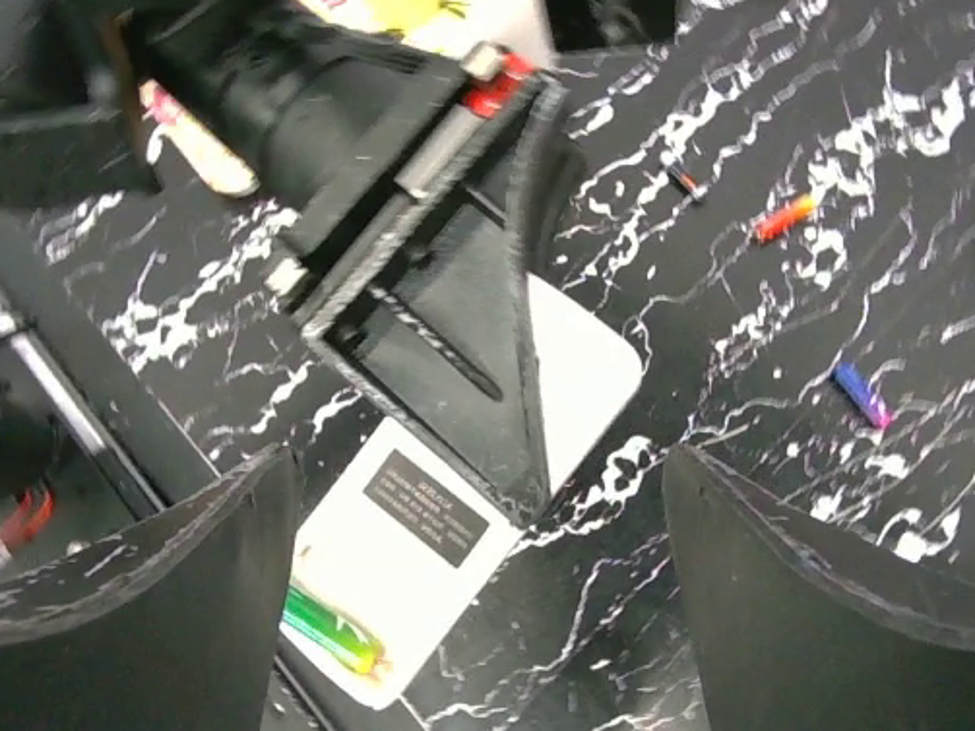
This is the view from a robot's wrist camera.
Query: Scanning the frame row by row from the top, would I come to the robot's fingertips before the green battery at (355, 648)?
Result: Yes.
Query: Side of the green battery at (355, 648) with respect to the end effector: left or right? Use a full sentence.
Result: In this image, the green battery at (355, 648) sits on the gripper's left.
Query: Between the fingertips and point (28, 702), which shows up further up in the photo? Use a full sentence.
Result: In the photo, the fingertips appear further up.
